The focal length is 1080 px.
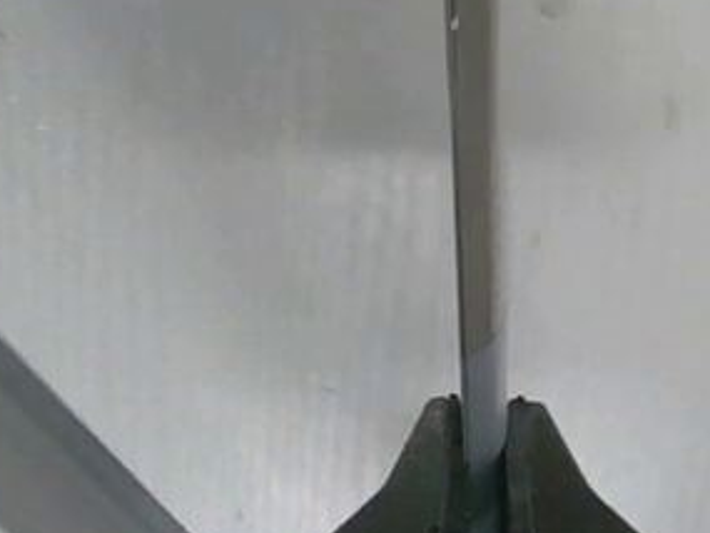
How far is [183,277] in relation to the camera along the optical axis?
0.207m

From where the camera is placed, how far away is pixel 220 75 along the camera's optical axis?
190 mm

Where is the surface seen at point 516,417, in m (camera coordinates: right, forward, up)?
(0.021, 0.137, -0.020)

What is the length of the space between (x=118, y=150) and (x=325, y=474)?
0.079m

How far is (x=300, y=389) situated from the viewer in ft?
0.712

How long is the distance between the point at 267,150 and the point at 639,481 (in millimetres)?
105

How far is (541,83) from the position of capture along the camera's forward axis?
0.187 metres

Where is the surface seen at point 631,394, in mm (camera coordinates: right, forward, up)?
(57, 214, -26)

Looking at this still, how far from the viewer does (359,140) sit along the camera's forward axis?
0.193 meters

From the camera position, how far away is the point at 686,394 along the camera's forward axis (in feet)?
0.701

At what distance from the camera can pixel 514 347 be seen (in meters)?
0.210

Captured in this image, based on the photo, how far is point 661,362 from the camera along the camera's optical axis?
21.0cm

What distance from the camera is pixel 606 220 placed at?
0.647ft

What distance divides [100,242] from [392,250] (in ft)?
0.174

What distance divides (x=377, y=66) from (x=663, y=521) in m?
0.117

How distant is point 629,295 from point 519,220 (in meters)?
0.027

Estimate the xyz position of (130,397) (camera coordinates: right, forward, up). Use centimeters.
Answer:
(-4.3, 22.0, -2.6)
